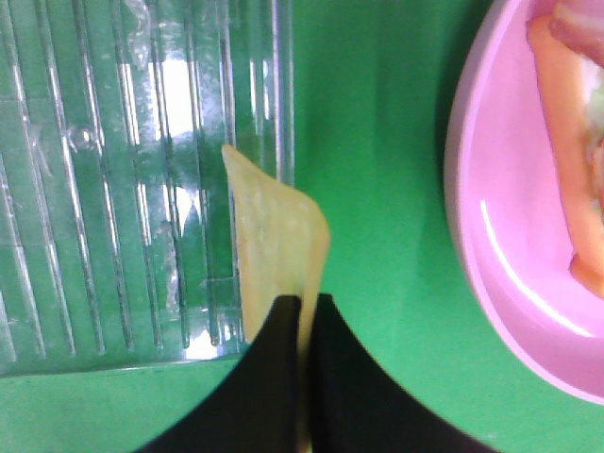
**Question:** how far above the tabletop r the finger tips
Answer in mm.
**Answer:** The tool tip's height over the tabletop is 62 mm.

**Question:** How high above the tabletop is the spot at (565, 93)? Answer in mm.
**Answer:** Measured up from the tabletop, the spot at (565, 93) is at 19 mm.

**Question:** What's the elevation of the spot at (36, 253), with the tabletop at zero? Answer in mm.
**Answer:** Relative to the tabletop, the height of the spot at (36, 253) is 0 mm.

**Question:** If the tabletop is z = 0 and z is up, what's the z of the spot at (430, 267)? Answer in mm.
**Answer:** Relative to the tabletop, the height of the spot at (430, 267) is 0 mm.

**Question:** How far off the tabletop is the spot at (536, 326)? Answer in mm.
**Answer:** Measured up from the tabletop, the spot at (536, 326) is at 16 mm.

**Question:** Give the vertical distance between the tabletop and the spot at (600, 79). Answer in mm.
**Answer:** Relative to the tabletop, the height of the spot at (600, 79) is 26 mm.

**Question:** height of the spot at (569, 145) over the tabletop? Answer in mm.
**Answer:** Relative to the tabletop, the height of the spot at (569, 145) is 19 mm.

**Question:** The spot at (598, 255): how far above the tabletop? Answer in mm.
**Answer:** The spot at (598, 255) is 22 mm above the tabletop.

